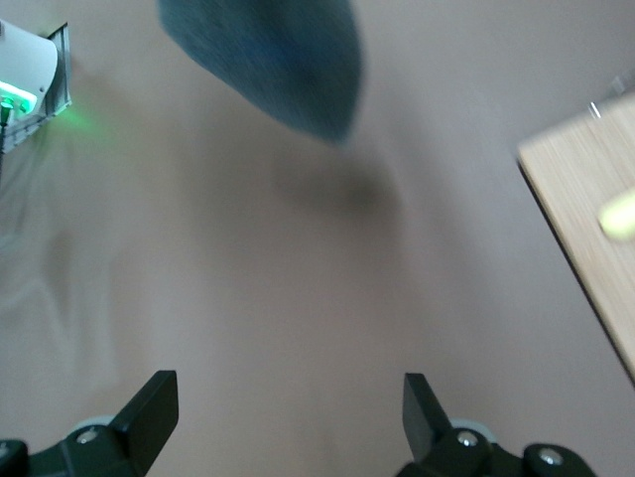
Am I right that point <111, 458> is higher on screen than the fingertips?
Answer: no
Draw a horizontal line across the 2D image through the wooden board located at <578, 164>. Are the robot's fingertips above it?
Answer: no
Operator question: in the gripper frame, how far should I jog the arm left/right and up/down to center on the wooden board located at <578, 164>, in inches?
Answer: right 8.7 inches, up 4.1 inches
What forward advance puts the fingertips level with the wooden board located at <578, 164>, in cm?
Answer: 15.3 centimeters
